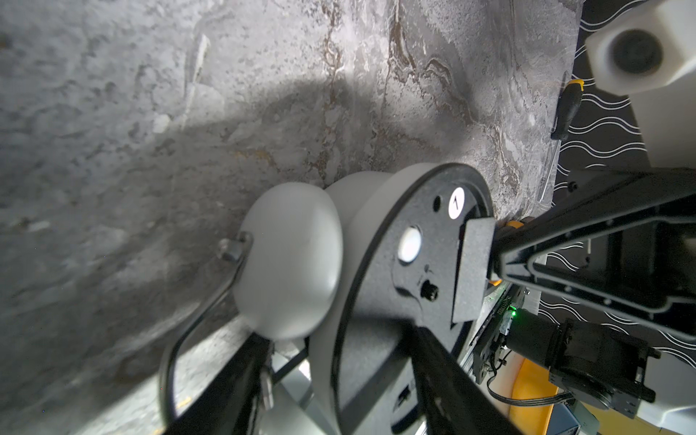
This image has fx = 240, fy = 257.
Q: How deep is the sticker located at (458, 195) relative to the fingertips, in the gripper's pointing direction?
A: 0.026 metres
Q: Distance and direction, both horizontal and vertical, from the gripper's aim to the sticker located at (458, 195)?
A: right by 0.046 metres; up by 0.048 metres
